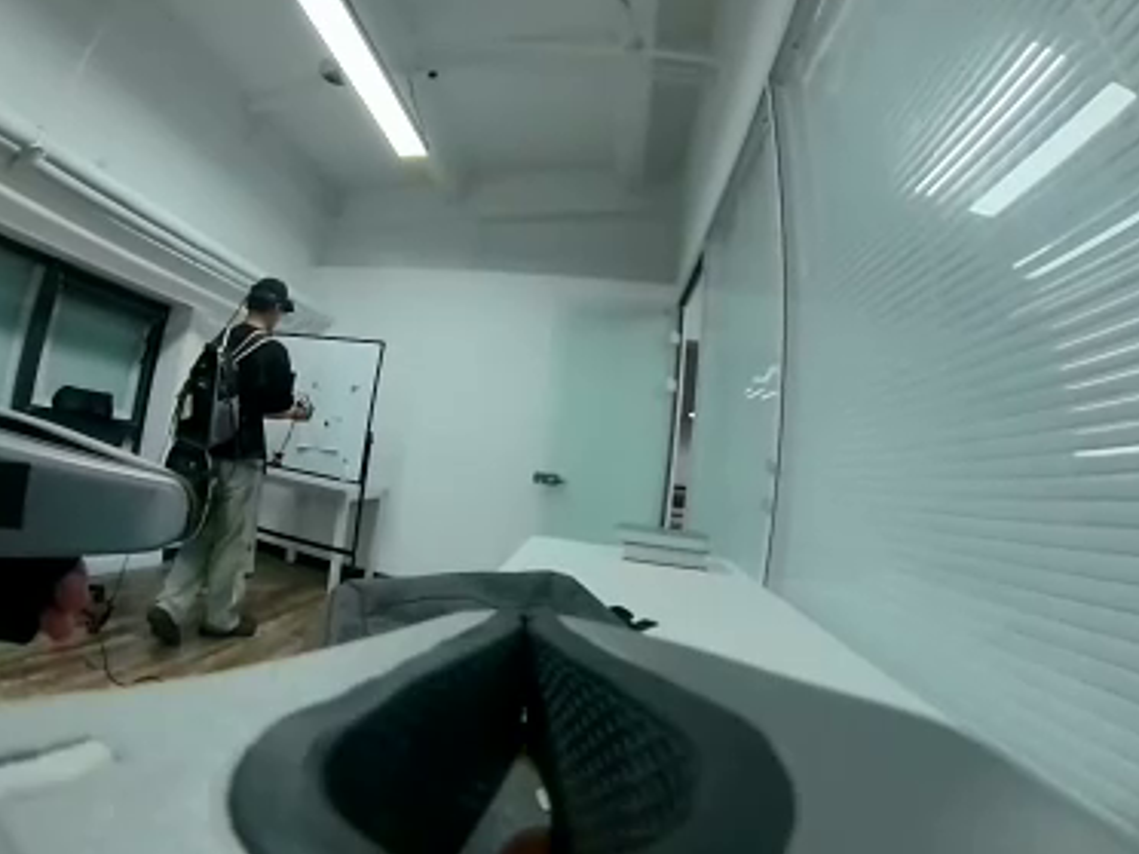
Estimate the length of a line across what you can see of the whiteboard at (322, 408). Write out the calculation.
Actual span ≈ 90.3 cm
Edge pixels: (313, 474), (333, 337)
Span in pixels = √((333 − 313)² + (474 − 337)²) = 138 px
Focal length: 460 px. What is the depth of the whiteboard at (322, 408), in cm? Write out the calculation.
Distance from the camera = focal length × actual span / span in pixels = 460 × 90.3 / 138 = 301.0 cm
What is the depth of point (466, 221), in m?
3.72
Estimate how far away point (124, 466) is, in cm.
11.7
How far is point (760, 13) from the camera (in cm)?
128.4
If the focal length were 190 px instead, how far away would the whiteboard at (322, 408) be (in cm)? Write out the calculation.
Distance from the camera = focal length × actual span / span in pixels = 190 × 90.3 / 138 = 124.3 cm
